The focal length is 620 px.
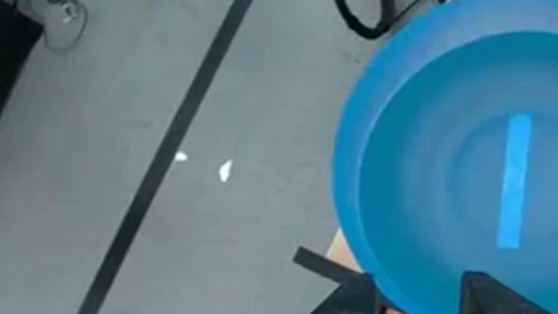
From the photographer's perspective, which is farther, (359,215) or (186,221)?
(186,221)

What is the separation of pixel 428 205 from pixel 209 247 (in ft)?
4.671

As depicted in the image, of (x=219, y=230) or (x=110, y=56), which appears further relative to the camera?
(x=110, y=56)

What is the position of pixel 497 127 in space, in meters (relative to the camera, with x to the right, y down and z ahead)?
(0.117, -0.016, 0.322)

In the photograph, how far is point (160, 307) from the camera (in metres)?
1.713

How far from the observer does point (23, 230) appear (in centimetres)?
207.4

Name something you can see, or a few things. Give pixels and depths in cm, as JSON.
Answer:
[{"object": "light blue bowl", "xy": [520, 177], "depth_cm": 31.0}]

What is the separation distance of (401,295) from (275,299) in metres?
1.293

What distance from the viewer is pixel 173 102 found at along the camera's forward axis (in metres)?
1.958

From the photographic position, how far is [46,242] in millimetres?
2010

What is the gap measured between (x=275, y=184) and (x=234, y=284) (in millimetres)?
281

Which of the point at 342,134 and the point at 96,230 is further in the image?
the point at 96,230

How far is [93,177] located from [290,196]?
27.83 inches

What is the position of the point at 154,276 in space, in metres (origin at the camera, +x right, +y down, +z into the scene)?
(-0.339, 0.333, 1.761)

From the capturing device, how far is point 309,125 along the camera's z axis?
5.528 feet

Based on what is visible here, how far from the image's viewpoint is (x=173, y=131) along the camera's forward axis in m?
1.916

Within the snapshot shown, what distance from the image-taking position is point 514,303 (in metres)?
0.086

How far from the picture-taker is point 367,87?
0.329 metres
